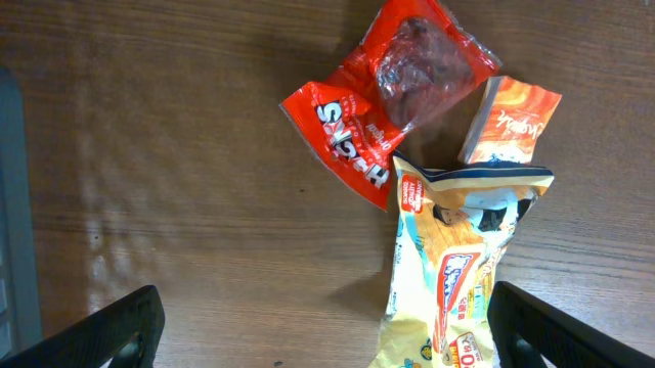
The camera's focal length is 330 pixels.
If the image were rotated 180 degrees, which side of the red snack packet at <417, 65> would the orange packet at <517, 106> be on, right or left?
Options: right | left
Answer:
left
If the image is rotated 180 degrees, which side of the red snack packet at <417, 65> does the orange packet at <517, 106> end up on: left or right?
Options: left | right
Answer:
left
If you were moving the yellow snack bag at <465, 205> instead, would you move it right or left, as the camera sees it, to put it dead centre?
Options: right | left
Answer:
left
